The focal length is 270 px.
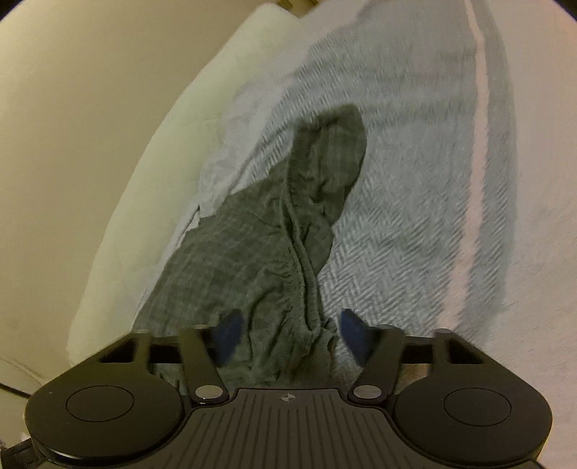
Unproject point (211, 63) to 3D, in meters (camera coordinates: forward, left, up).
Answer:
(0.622, 0.209, 0.526)

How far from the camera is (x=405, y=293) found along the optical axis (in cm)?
25.9

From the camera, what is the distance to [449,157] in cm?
27.0

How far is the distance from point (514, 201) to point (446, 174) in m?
0.095

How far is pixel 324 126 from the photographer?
298 mm

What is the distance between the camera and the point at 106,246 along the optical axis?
559 millimetres

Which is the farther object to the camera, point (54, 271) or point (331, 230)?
point (54, 271)

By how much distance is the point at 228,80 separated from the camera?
2.065ft

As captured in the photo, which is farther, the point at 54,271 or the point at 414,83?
the point at 54,271

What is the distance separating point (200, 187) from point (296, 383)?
0.450m

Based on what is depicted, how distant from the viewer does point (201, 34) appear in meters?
0.697

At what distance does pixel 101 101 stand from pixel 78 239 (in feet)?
1.338

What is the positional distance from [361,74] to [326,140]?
0.503 feet

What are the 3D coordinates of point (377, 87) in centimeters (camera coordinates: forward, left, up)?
(32.3, -13.1, 23.0)

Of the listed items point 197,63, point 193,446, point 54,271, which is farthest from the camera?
point 197,63

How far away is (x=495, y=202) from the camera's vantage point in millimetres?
243

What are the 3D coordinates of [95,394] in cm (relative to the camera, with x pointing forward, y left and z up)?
(4.7, 4.6, -3.5)

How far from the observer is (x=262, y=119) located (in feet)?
1.281

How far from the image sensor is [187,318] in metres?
0.288

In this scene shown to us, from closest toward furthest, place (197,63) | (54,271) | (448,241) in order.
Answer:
(448,241) < (54,271) < (197,63)

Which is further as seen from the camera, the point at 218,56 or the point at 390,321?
the point at 218,56

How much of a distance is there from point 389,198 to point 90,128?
78.2 cm
